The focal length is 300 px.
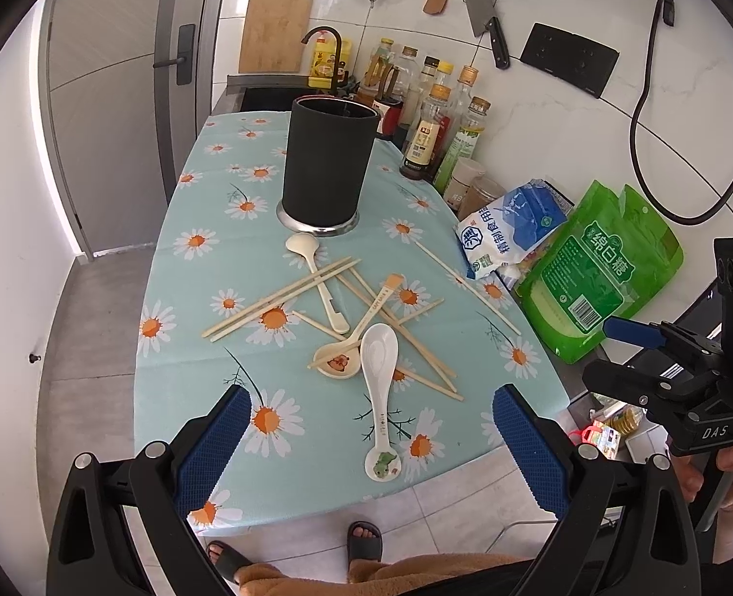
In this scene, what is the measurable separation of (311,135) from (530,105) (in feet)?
1.174

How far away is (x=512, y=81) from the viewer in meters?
0.378

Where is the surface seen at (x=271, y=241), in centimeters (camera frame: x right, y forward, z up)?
(-12.0, 36.2, 7.1)

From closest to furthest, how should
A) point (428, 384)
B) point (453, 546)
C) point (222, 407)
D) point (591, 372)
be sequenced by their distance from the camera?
1. point (222, 407)
2. point (591, 372)
3. point (428, 384)
4. point (453, 546)

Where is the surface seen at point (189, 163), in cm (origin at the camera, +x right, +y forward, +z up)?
(-33.1, 45.2, 25.1)

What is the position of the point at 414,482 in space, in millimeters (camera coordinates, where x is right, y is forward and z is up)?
(39, 218, -155)

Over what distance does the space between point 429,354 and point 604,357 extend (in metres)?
0.261

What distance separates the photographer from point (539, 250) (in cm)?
36.4

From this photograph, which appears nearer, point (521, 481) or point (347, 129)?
point (347, 129)

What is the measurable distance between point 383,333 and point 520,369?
7.06 inches

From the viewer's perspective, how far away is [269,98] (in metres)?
0.953

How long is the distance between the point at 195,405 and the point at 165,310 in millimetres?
113

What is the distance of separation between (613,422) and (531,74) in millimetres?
1713

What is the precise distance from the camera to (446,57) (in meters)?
0.513

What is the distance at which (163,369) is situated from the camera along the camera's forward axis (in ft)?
0.747

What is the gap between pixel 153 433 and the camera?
18.9cm

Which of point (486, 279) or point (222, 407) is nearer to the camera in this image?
point (222, 407)

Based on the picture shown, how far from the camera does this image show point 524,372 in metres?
0.316

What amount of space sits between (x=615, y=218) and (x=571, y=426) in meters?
1.485

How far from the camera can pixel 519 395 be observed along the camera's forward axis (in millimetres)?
94

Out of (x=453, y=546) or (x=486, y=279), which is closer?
(x=486, y=279)

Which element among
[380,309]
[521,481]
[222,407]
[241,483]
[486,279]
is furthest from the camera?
[521,481]

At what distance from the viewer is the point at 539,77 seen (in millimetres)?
324
